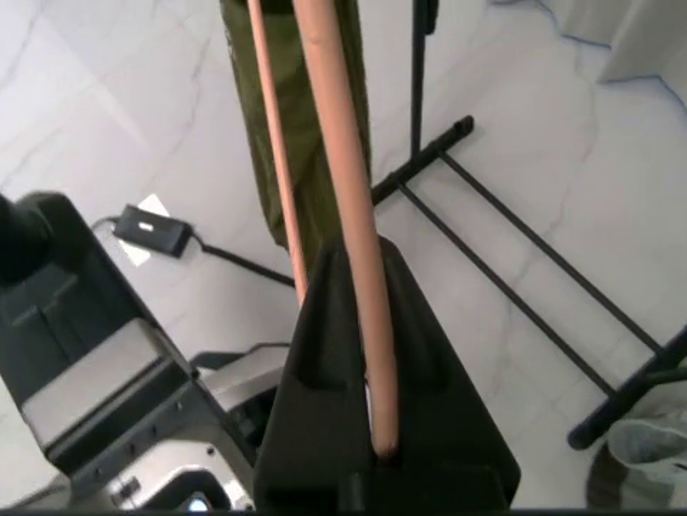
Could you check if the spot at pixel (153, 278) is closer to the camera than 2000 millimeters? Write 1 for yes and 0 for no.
1
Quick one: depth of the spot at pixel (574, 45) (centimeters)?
135 centimeters
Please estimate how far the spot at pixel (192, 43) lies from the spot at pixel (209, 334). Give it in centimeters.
100 centimeters
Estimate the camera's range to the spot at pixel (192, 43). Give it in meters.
1.52 meters
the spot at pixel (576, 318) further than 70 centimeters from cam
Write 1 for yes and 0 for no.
1
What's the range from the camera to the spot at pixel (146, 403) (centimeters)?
44 centimeters
